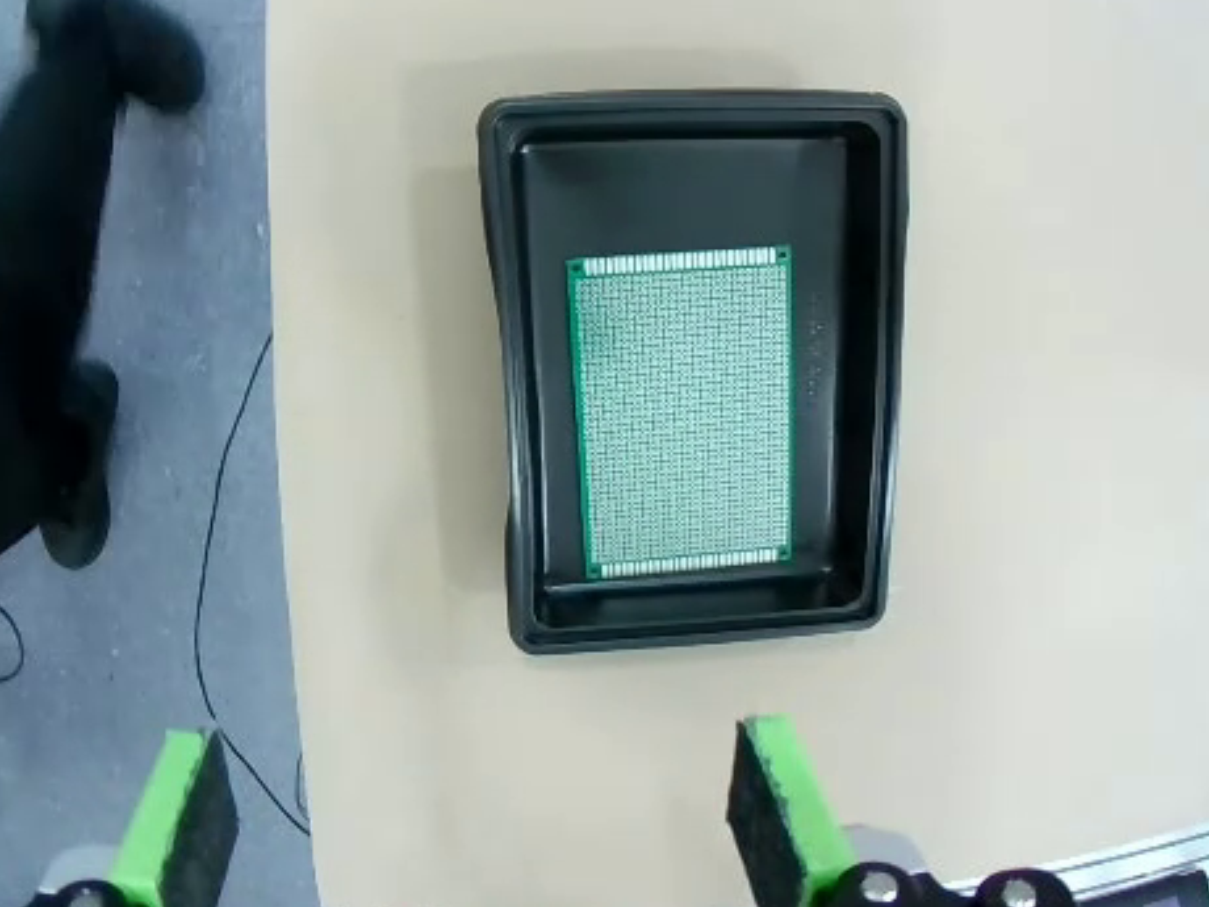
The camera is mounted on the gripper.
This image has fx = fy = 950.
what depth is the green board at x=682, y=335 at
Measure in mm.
325 mm
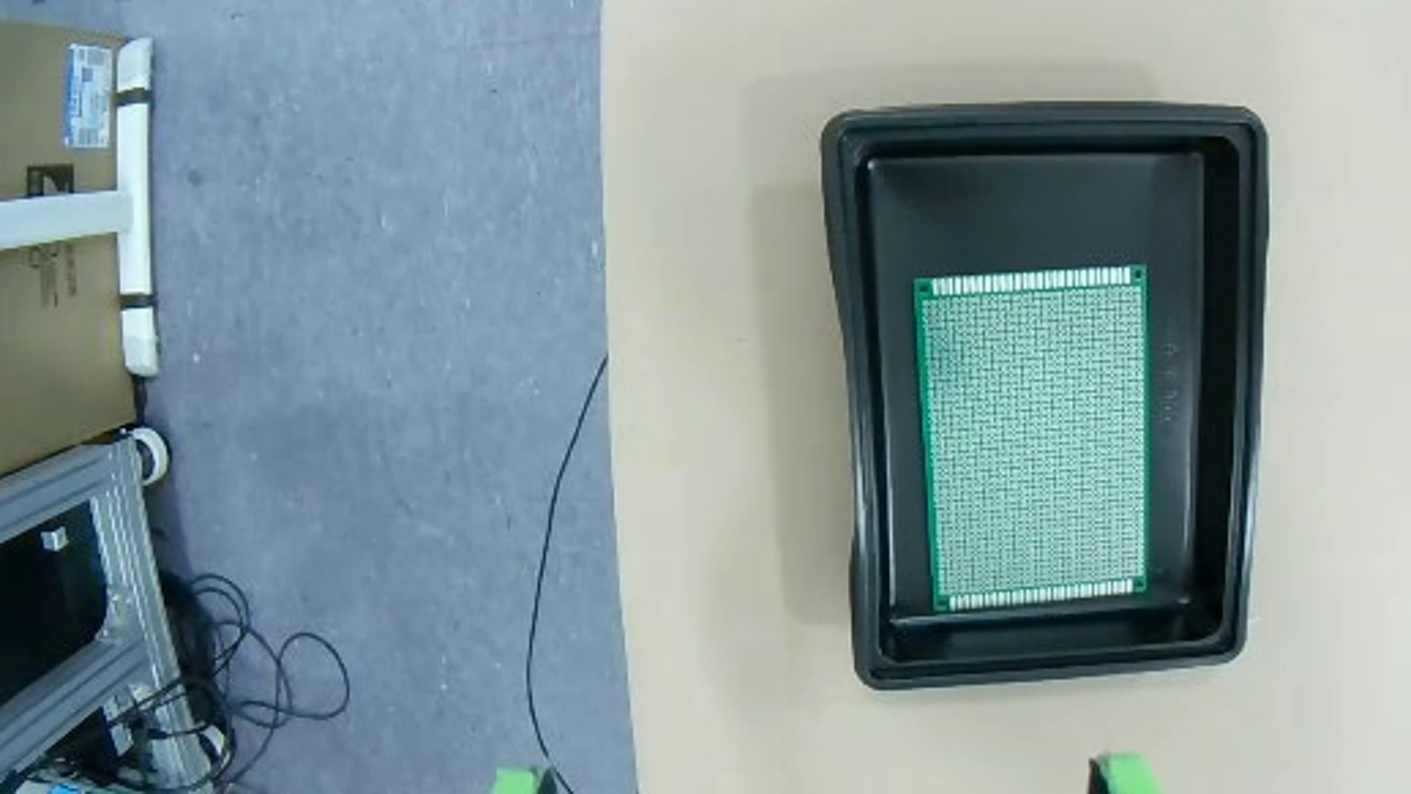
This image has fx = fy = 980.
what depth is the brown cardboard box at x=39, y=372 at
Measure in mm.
998 mm
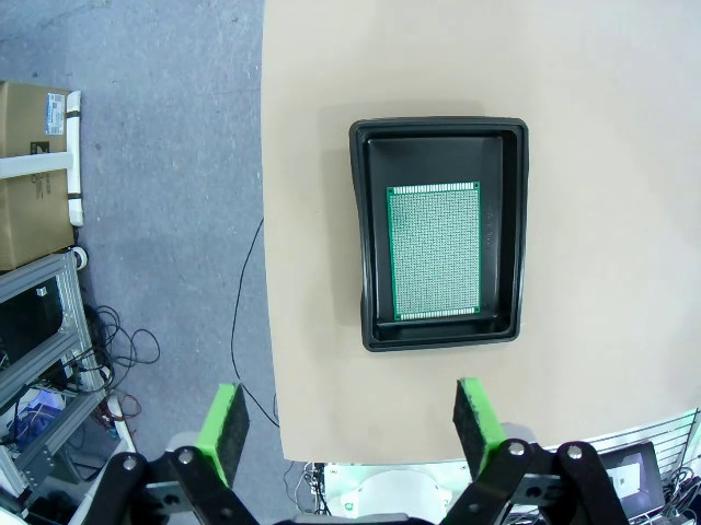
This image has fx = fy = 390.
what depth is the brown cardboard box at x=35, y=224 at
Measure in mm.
998 mm
